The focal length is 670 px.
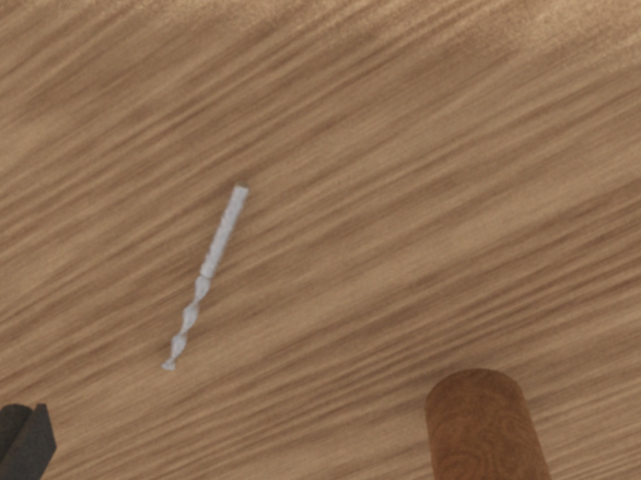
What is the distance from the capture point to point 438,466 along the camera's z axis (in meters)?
0.16

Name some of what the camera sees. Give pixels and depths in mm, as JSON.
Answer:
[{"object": "cylinder", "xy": [487, 449], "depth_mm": 155}]

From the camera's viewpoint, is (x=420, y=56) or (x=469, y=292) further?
(x=469, y=292)

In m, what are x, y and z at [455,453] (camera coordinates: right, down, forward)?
(0.032, 0.050, 0.159)

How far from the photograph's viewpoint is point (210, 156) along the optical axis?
0.15 metres

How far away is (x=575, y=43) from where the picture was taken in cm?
13.7

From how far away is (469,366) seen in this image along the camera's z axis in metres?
0.18

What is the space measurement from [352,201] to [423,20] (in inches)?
1.72

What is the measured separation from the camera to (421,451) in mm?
195

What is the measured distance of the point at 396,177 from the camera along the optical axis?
153mm

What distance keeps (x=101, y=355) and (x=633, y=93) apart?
14.6cm

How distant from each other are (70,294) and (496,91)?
0.377 feet

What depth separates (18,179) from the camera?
0.16m

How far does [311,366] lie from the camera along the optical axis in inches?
7.12

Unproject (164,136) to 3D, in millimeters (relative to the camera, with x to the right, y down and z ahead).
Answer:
(-35, -23, 151)

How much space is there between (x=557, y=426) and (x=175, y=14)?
14.7cm
